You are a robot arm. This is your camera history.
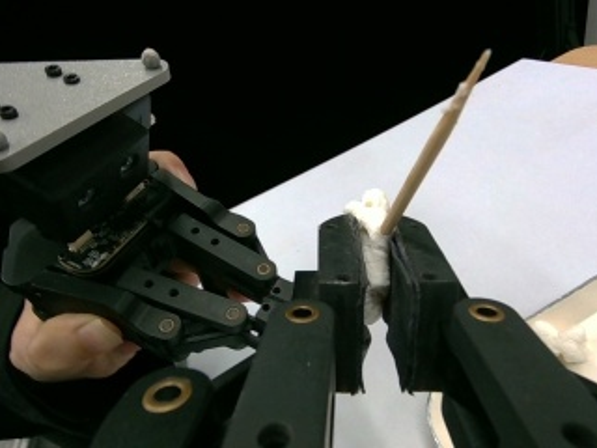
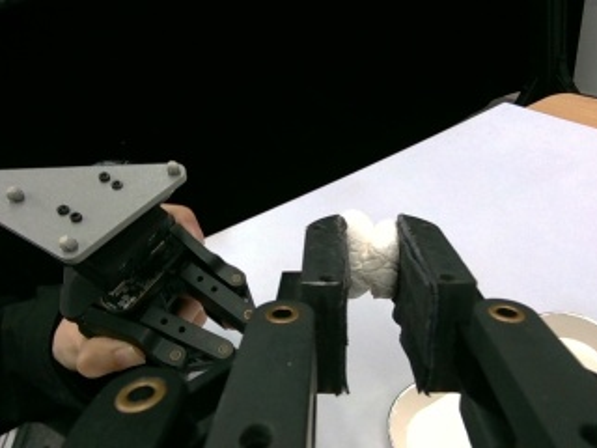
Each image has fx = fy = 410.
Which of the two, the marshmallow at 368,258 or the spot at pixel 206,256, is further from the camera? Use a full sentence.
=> Out of the marshmallow at 368,258 and the spot at pixel 206,256, the one further from the camera is the spot at pixel 206,256.
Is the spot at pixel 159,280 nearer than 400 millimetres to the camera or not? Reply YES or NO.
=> YES
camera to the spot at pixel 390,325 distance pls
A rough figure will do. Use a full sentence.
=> In this image, the depth of the spot at pixel 390,325 is roughly 314 millimetres.
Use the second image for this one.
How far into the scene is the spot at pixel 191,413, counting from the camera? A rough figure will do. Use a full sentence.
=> The depth of the spot at pixel 191,413 is 59 millimetres.
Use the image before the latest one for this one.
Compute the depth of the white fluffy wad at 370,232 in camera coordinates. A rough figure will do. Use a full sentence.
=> The white fluffy wad at 370,232 sits 100 millimetres from the camera.
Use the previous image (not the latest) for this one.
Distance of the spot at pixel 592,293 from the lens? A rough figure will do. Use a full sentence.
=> The spot at pixel 592,293 sits 209 millimetres from the camera.
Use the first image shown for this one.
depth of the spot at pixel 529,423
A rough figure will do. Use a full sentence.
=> The spot at pixel 529,423 sits 44 millimetres from the camera.
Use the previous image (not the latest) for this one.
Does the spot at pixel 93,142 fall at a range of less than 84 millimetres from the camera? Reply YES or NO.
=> NO
